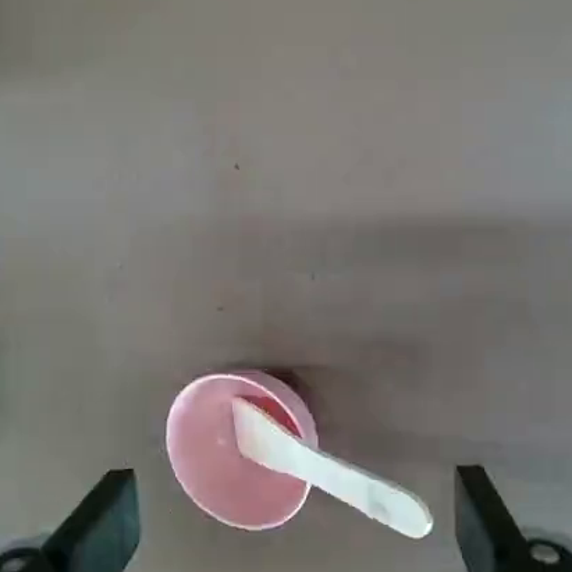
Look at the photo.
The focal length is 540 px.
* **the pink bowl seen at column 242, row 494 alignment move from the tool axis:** Left 2.4 in, then down 5.5 in.
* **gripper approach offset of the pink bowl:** 9.7 in.
